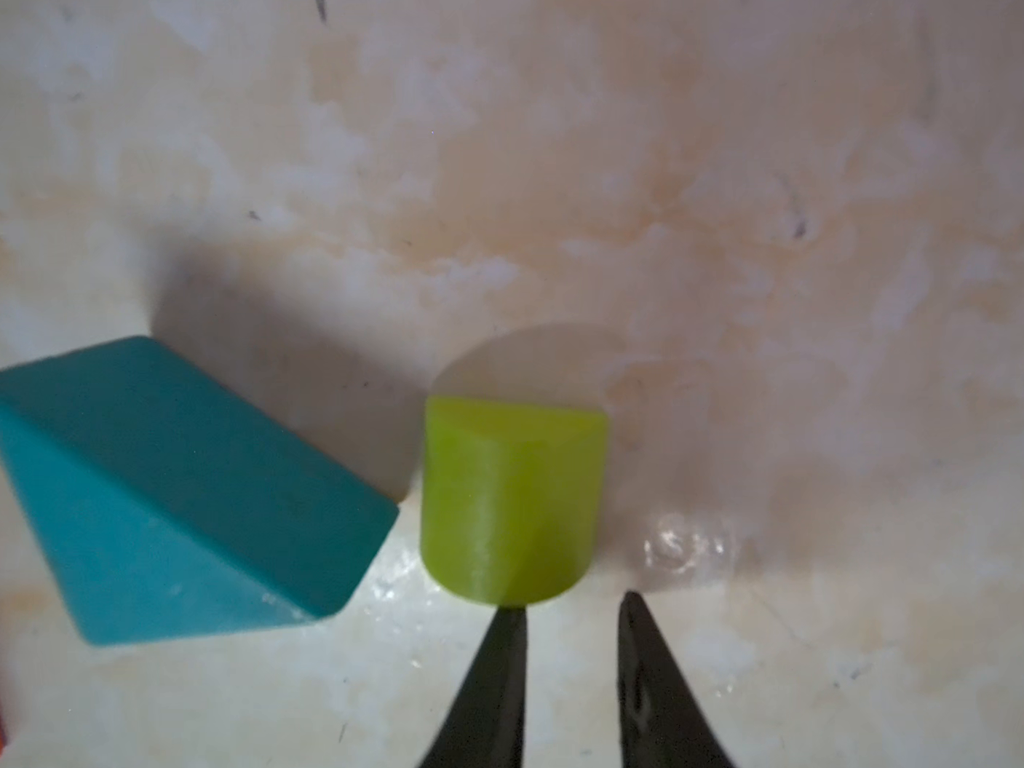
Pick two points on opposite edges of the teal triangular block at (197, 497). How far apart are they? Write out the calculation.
Physical size ≈ 5.0 cm
Edges: (158, 343), (231, 630)
Size in pixels = √((231 - 158)² + (630 - 343)²) = 296 px
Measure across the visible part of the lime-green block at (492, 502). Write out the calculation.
Physical size ≈ 3.2 cm
Edges: (423, 496), (598, 513)
Size in pixels = √((598 - 423)² + (513 - 496)²) = 176 px
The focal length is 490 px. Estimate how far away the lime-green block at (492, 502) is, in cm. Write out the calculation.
Depth = focal length × physical size / size in pixels = 490 × 3.2 / 176 = 8.9 cm
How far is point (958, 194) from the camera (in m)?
0.089
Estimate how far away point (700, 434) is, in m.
0.099
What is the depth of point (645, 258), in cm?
9.2
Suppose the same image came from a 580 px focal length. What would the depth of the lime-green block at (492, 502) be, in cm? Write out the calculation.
Depth = focal length × physical size / size in pixels = 580 × 3.2 / 176 = 10.5 cm
